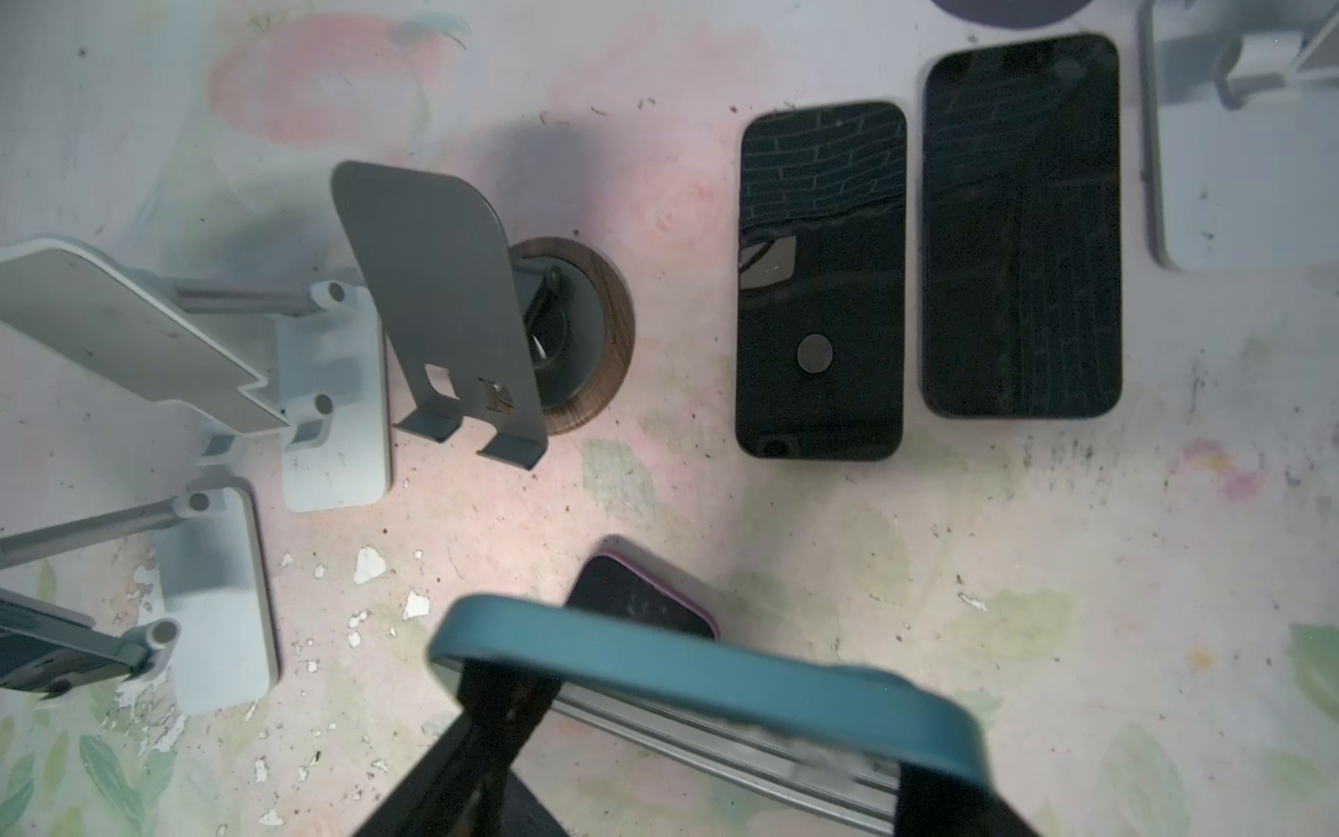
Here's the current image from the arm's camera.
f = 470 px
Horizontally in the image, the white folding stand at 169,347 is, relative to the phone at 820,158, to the left.
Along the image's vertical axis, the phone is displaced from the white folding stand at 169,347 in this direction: up.
